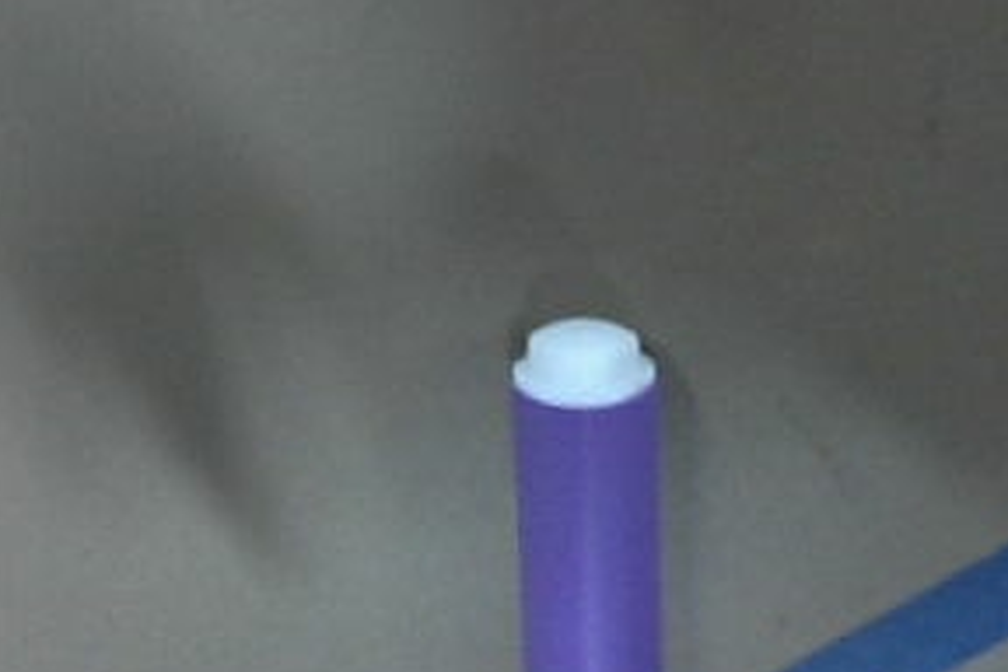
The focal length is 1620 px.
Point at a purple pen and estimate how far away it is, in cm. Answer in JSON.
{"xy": [589, 474], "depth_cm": 17.2}
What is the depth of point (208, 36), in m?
0.18
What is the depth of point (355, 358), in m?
0.18
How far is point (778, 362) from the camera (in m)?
0.18
